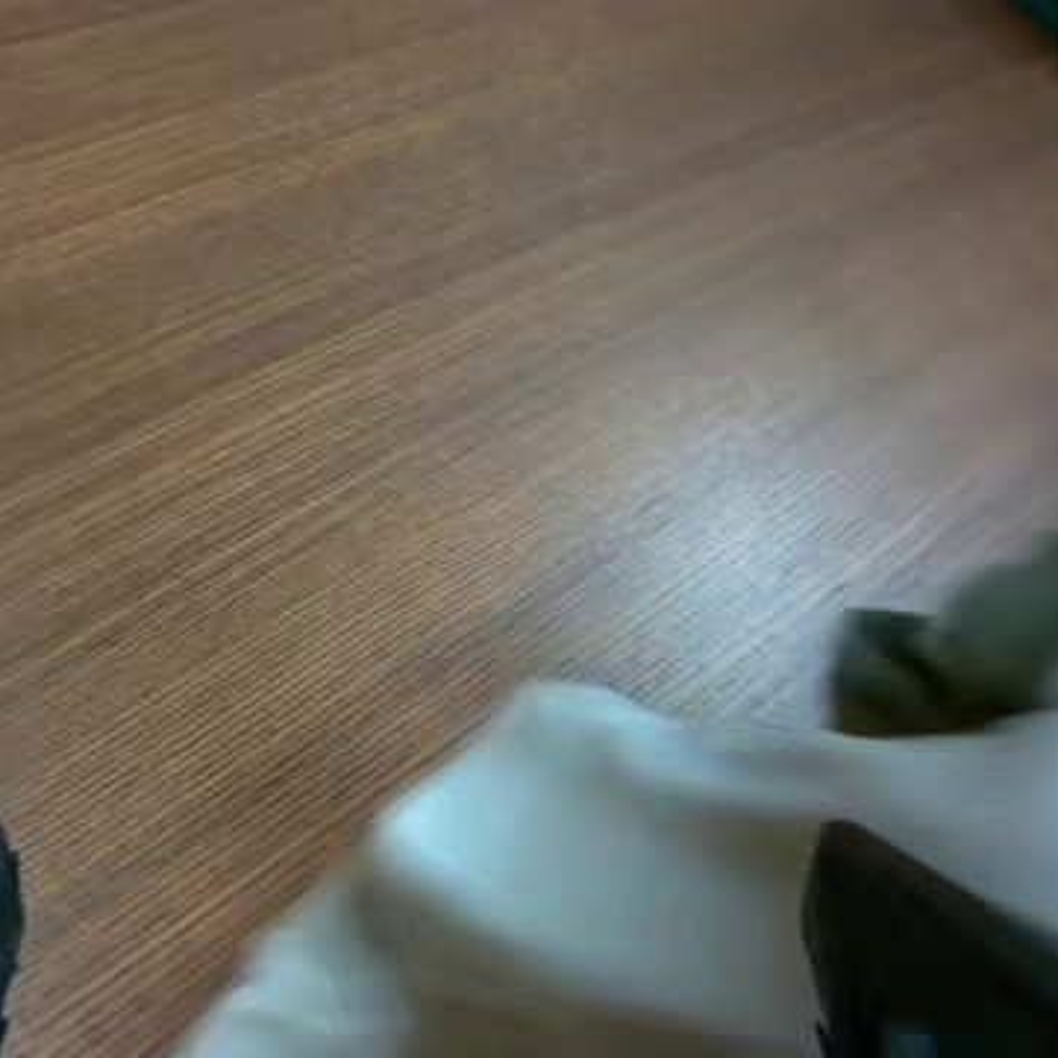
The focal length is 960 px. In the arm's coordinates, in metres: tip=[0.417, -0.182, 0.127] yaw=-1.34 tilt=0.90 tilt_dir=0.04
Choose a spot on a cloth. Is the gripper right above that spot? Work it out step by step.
Cloth: at (553, 915)
Where the gripper would land: (275, 921)
Error right in the image ≈ 0.062 m
Error up in the image ≈ 0.001 m
Image right, in the arm's axes = (cos(yaw), sin(yaw)) = (cos(-1.34), sin(-1.34)) = (0.229, -0.973)
Image up, in the arm's axes = (-sin(yaw), cos(yaw)) = (0.973, 0.229)
Move = error right × image right + error up × image up = 0.062 × (0.229, -0.973) + 0.001 × (0.973, 0.229) = (0.015, -0.060) m
Goal = tip + move = (0.417, -0.182) + (0.015, -0.060) = (0.432, -0.242) m
Length of the move = √(0.015² + (-0.060)²) = 0.062 m
Lined up (within 0.02 m)? 0.062 ≥ 0.02, so no
